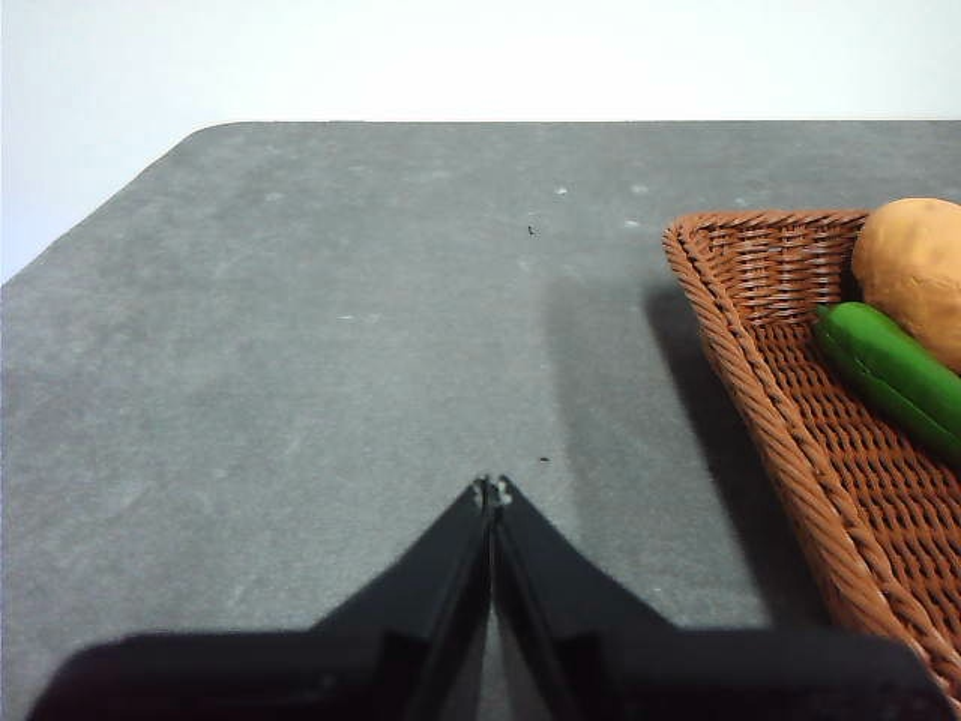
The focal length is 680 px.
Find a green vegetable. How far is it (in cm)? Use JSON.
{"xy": [879, 359], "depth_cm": 30.5}
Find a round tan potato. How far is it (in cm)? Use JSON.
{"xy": [909, 241], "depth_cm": 32.1}
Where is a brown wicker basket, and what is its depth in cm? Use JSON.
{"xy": [873, 503], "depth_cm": 26.6}
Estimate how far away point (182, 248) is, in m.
0.477
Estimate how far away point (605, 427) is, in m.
0.321
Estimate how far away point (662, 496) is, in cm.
28.4
